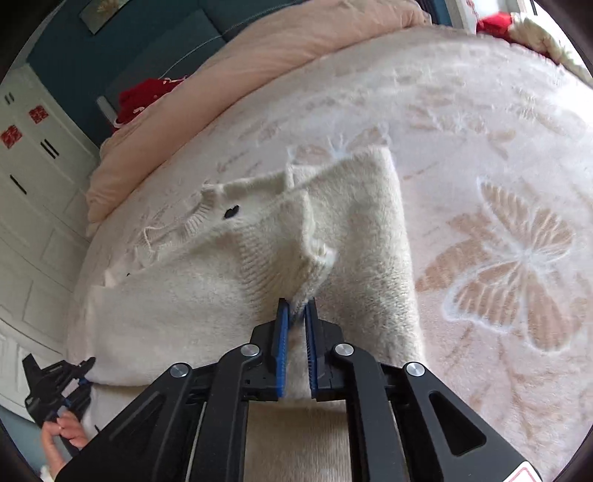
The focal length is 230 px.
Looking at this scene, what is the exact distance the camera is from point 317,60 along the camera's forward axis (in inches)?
21.86

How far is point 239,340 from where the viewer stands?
0.16 meters

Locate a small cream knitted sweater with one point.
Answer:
[229,296]

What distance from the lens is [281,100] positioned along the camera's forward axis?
16.21 inches

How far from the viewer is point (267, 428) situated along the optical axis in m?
0.11

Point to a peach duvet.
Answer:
[297,40]

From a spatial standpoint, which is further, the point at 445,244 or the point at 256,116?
the point at 256,116

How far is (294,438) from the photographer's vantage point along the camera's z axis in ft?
0.34

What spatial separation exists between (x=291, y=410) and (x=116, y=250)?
0.53m

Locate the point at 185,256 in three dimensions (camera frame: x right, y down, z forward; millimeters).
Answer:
(-133, 8, 248)

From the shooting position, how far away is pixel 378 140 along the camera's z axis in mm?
217

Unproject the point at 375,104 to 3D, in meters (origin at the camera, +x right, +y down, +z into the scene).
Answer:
(0.109, -0.204, 0.262)

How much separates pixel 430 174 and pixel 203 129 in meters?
0.66

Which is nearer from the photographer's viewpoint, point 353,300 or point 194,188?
point 353,300

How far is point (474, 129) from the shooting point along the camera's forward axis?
0.17m

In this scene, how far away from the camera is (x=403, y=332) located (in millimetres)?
101

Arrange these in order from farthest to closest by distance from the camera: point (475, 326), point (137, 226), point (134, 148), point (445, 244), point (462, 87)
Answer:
point (134, 148) → point (137, 226) → point (462, 87) → point (445, 244) → point (475, 326)

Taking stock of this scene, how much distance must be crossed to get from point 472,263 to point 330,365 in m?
0.12

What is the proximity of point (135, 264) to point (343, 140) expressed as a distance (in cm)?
36.5
